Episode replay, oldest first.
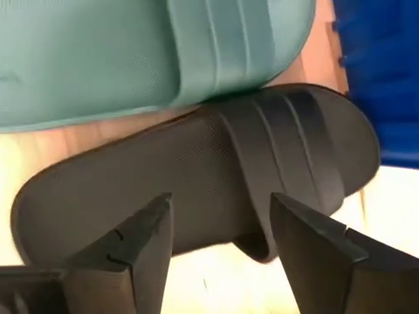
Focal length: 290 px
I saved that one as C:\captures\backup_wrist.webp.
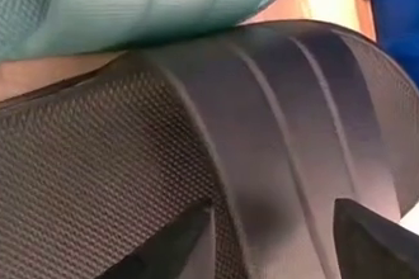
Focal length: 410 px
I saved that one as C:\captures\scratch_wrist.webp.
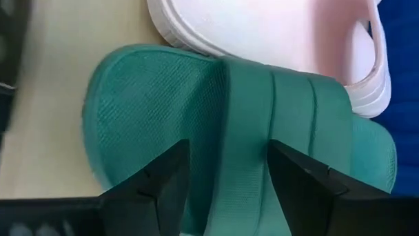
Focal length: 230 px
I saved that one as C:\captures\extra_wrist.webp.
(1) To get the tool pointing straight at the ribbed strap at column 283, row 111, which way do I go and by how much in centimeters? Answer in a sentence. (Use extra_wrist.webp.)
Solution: Move the gripper 2.4 cm right and 1.7 cm up.
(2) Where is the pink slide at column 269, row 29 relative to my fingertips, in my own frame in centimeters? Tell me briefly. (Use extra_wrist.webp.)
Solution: Approximately 3.0 cm right, 5.5 cm up and 7.3 cm forward.
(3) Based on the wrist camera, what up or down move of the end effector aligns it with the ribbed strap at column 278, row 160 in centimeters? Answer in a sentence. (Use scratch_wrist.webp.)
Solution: Nudge it 1.2 cm up.
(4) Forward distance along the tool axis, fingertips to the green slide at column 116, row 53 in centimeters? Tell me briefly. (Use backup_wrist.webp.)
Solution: 10.7 cm ahead.
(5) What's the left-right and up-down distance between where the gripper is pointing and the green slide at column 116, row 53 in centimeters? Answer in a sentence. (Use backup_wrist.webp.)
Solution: 6.8 cm left and 5.4 cm up should do it.
